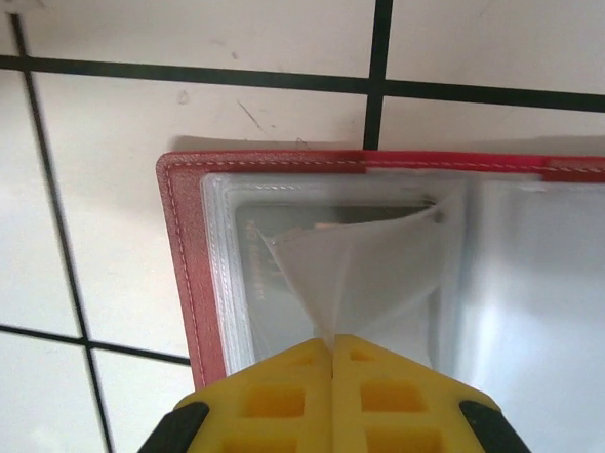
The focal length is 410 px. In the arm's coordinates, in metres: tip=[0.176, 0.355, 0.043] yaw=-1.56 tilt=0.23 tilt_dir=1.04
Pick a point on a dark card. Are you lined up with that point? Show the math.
Dark card: at (303, 217)
Where the gripper would land: (346, 306)
Error right in the picture ≈ -0.014 m
Error up in the picture ≈ 0.024 m
Picture right, in the arm's axes = (cos(yaw), sin(yaw)) = (cos(-1.56), sin(-1.56)) = (0.011, -1.000)
Picture up, in the arm's axes = (-sin(yaw), cos(yaw)) = (1.000, 0.011)
Move = error right × picture right + error up × picture up = -0.014 × (0.011, -1.000) + 0.024 × (1.000, 0.011) = (0.024, 0.014) m
Goal = tip + move = (0.176, 0.355) + (0.024, 0.014) = (0.200, 0.369) m
Distance to move = √(0.024² + 0.014²) = 0.028 m
Lined up (within 0.02 m)? 0.028 ≥ 0.02, so no
